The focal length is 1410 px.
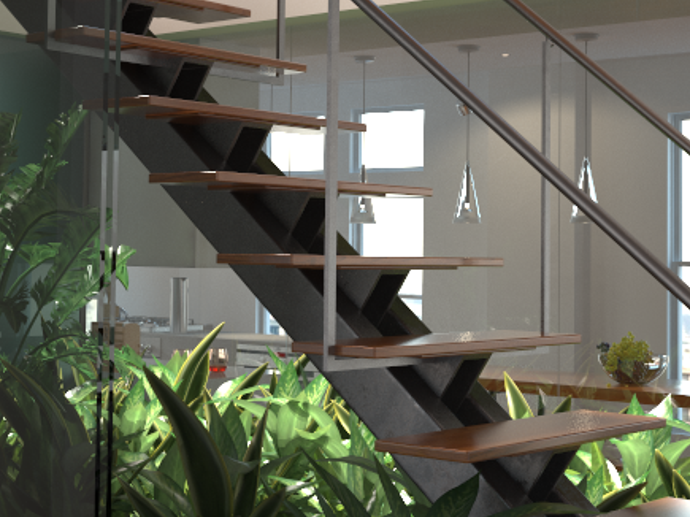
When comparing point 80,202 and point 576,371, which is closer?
point 80,202

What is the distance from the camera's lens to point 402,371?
2.89m

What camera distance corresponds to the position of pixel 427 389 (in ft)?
9.48

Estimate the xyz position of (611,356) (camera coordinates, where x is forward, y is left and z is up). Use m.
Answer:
(4.75, -0.87, -0.32)

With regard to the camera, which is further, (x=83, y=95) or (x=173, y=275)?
(x=173, y=275)

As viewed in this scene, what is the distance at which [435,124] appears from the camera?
5173 millimetres

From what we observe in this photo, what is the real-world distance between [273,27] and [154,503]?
8.71ft

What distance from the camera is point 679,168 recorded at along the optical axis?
15.1 feet

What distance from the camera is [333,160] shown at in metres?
2.62

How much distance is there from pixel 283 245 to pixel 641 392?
2012 mm

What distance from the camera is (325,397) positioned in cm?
498

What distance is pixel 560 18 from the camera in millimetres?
4863

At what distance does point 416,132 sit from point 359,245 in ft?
1.61

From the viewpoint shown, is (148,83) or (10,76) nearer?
(10,76)

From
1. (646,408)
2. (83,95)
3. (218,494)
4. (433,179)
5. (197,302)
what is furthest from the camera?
(197,302)

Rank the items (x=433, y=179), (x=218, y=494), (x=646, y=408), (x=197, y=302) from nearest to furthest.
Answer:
(x=218, y=494)
(x=646, y=408)
(x=433, y=179)
(x=197, y=302)

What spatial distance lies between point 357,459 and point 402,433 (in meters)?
0.47

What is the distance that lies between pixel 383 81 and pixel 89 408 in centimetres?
288

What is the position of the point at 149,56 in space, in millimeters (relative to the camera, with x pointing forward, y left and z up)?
(3329, 467, 484)

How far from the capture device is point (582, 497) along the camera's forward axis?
2887 millimetres

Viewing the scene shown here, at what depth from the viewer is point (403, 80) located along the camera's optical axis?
526cm

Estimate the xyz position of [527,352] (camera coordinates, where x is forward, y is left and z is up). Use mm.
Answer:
(3183, -402, -208)

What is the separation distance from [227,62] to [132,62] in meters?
0.26
